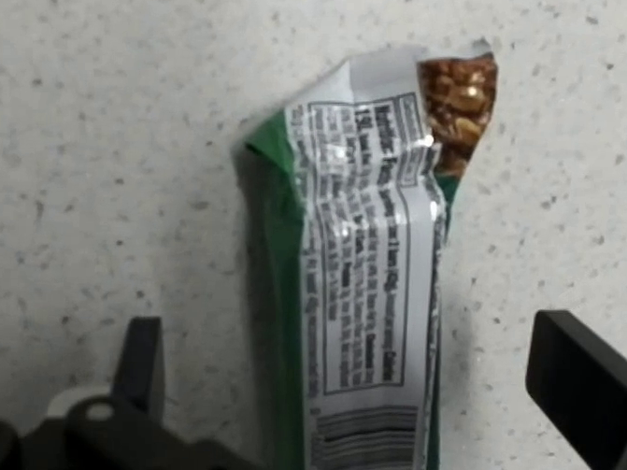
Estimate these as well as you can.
quick check: the spot at pixel 368,200 or the spot at pixel 468,437 closer to cam? Answer in a sentence.
Checking the spot at pixel 368,200 against the spot at pixel 468,437, the one with less depth is the spot at pixel 368,200.
quick check: the spot at pixel 504,314 or the green-and-silver bar at 365,290 closer to cam? Answer in a sentence.
Checking the spot at pixel 504,314 against the green-and-silver bar at 365,290, the one with less depth is the green-and-silver bar at 365,290.
How much distance lies between the spot at pixel 604,355 and the green-and-silver bar at 365,290, point to point? Answer in a sentence.
Going straight from the spot at pixel 604,355 to the green-and-silver bar at 365,290 covers 1.9 inches.
